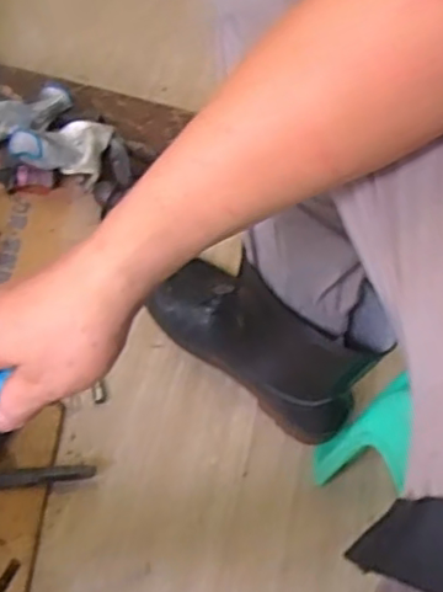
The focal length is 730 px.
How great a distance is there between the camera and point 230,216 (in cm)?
35.1

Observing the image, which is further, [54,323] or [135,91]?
[135,91]

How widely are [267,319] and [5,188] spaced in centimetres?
36.5

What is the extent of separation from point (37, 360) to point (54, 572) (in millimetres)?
308

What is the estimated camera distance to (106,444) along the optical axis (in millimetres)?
672

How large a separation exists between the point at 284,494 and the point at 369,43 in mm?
461

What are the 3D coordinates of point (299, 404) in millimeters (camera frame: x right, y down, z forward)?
(63, 90, 649)

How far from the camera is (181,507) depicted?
0.66 metres

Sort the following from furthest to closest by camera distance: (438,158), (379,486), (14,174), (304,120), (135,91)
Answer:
(135,91)
(14,174)
(379,486)
(438,158)
(304,120)

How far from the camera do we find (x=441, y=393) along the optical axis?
0.986 ft

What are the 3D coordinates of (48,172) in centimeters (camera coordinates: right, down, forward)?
(-19.8, -14.1, 80.2)

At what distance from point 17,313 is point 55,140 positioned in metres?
0.46

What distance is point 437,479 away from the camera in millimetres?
274

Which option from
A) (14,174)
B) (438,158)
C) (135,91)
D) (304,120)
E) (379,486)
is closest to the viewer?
(304,120)

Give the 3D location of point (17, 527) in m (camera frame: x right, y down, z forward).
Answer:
(-0.170, 0.189, 0.606)

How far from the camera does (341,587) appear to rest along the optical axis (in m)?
0.65

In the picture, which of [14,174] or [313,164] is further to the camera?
[14,174]

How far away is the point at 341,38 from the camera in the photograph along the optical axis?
31.9 cm

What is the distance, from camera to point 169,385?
2.370ft

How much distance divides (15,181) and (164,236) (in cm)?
51.1

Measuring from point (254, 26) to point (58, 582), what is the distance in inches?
17.76

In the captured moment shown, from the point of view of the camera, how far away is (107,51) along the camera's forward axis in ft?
3.44
